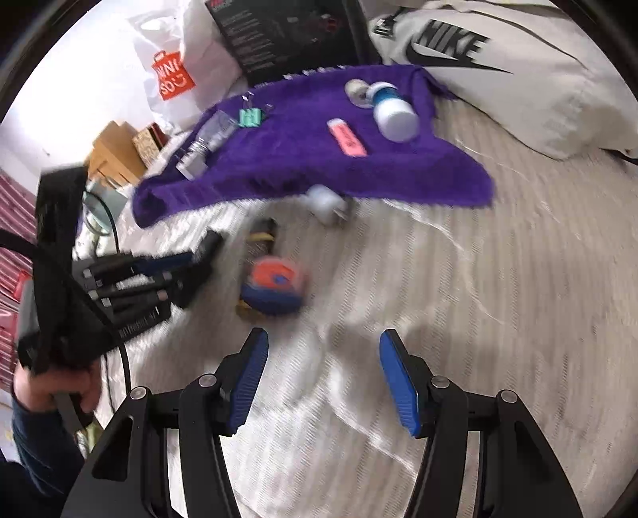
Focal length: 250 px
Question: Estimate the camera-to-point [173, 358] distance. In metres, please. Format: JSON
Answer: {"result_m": 0.175}

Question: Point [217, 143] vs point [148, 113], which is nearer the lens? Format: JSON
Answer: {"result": "point [217, 143]"}

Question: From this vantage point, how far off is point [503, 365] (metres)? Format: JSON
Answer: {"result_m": 0.109}

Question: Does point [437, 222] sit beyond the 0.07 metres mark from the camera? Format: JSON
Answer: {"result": true}

